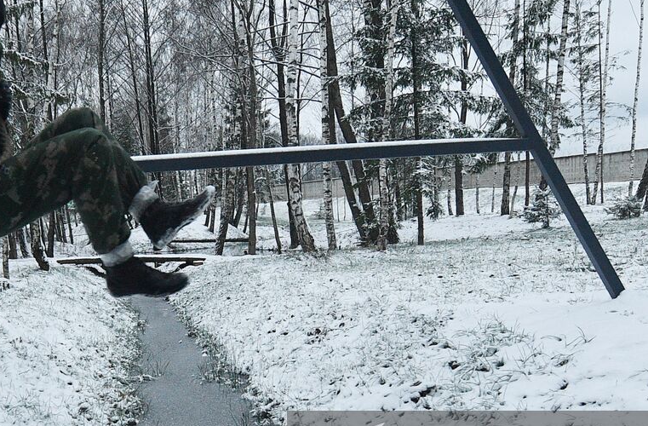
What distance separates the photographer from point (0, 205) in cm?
242

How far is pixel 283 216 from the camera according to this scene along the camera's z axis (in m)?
40.7

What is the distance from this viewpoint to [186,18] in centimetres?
2167

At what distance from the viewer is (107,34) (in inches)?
850

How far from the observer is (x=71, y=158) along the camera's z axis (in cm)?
250

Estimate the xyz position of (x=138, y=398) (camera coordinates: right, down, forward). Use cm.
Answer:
(-193, 192, 630)

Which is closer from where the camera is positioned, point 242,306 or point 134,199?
point 134,199

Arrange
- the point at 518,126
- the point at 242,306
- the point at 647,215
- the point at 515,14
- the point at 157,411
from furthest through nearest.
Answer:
1. the point at 515,14
2. the point at 647,215
3. the point at 242,306
4. the point at 157,411
5. the point at 518,126

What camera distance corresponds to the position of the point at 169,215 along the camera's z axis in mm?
2830

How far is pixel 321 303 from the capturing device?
7531mm

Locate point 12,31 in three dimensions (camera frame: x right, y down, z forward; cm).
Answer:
(-898, -525, 1676)

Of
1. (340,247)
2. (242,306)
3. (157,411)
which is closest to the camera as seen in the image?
(157,411)

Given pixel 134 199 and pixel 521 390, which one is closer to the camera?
pixel 134 199

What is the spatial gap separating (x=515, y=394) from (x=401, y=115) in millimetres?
11155

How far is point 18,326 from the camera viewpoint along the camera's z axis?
6.87 metres

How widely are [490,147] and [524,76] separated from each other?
67.6 ft

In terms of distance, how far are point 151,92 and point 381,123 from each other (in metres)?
10.5

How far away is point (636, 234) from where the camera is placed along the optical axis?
13172 mm

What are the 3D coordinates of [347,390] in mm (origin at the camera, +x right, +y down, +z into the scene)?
(185, 1528, 5480)

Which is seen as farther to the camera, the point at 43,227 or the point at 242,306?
the point at 43,227

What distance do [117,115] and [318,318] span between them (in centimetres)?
2496

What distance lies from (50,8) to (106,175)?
780 inches

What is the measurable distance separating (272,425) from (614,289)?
3043 mm
